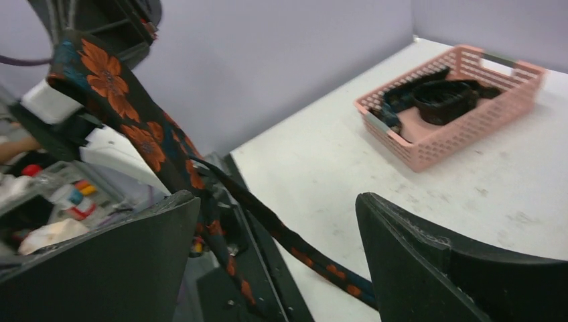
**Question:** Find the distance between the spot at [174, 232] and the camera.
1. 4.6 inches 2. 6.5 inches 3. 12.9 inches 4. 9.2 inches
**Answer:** 1

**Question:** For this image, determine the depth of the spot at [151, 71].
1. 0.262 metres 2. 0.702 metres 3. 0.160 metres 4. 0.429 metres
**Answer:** 2

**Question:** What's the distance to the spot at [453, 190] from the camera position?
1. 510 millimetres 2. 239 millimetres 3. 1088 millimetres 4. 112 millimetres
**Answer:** 1

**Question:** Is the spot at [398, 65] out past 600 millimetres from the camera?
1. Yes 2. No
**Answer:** 1

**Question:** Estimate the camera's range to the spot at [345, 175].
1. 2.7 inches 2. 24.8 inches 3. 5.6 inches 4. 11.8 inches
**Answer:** 2

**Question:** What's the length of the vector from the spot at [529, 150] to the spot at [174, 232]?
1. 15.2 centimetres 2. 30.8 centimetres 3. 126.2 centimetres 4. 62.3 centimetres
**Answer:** 4

